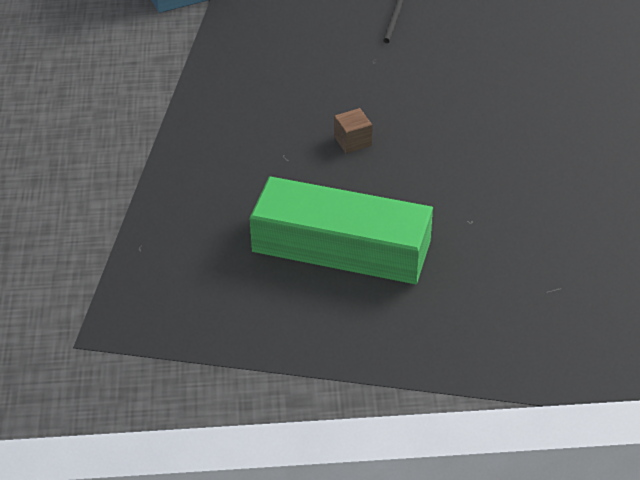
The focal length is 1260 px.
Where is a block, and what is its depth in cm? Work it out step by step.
Pixel: (341, 229)
Edge pixels: (253, 211), (428, 246)
Size in pixels = √((428 - 253)² + (246 - 211)²) = 178 px
Actual size ≈ 11.5 cm
Distance from the camera = focal length × actual size / size in pixels = 1260 × 11.5 / 178 = 81.4 cm
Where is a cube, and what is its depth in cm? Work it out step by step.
Pixel: (353, 130)
Edge pixels: (347, 112), (358, 149)
Size in pixels = √((358 - 347)² + (149 - 112)²) = 39 px
Actual size ≈ 2.7 cm
Distance from the camera = focal length × actual size / size in pixels = 1260 × 2.7 / 39 = 87.2 cm
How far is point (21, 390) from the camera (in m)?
0.761
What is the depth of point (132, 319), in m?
0.799
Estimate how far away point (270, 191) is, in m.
0.832
